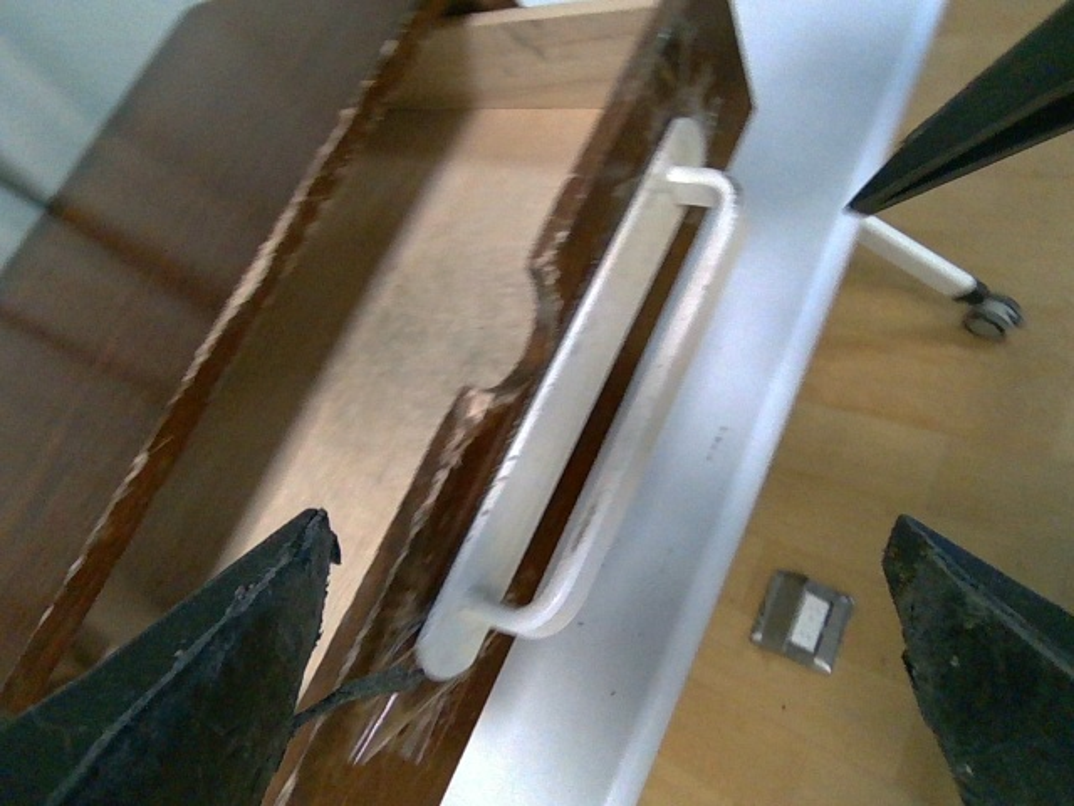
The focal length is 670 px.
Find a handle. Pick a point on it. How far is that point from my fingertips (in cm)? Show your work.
Where the fingertips would meet: at (604, 534), depth ≈ 10.2 cm
Handle: at (467, 608), depth ≈ 18.9 cm
Forward = object depth − fingertip depth = 18.9 − 10.2 = 8.7 cm
Right of the fingertips ≈ -3.0 cm
Down from the fingertips ≈ 3.7 cm
Distance = √(forward² + right² + down²) = √(8.7² + (-3.0)² + 3.7²) = 9.9 cm
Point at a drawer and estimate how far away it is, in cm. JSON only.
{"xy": [430, 259], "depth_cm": 32.2}
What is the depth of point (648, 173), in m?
0.220
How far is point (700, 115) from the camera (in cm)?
24.1
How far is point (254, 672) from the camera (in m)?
0.077
